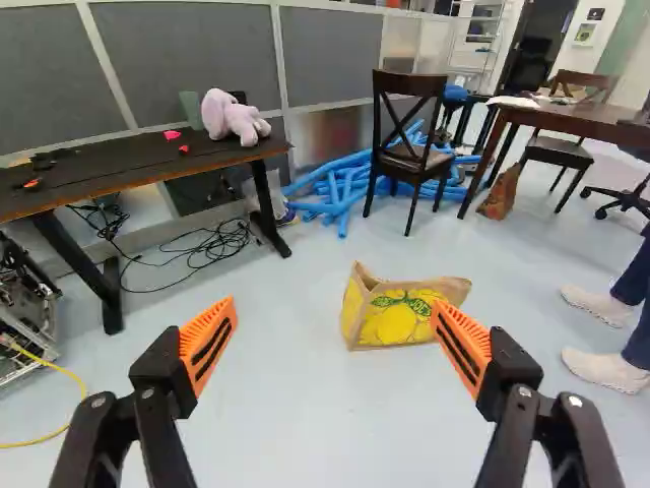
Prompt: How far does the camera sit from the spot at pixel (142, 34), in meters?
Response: About 1.034 m.

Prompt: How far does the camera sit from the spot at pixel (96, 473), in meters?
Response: About 0.079 m.

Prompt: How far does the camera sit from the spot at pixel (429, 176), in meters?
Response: About 1.522 m.

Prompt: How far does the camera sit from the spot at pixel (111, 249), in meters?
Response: About 1.453 m.

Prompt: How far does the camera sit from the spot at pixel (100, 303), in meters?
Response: About 1.218 m.

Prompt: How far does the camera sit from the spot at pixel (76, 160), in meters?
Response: About 0.962 m.

